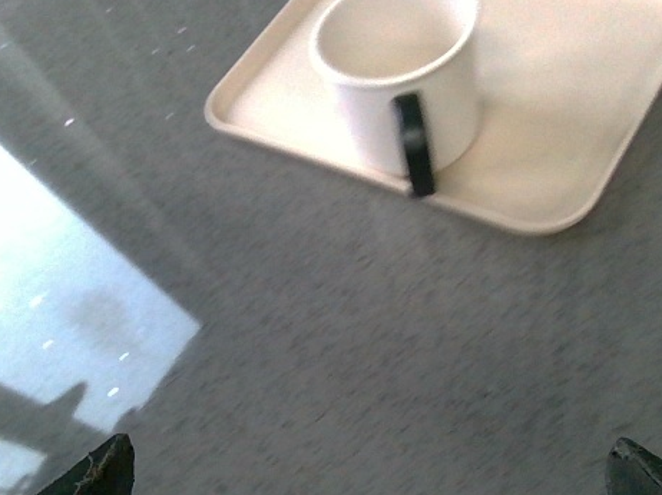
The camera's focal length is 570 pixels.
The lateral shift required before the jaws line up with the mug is 3 cm to the right.
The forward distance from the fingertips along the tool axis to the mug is 31 cm.
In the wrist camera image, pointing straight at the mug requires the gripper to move up.
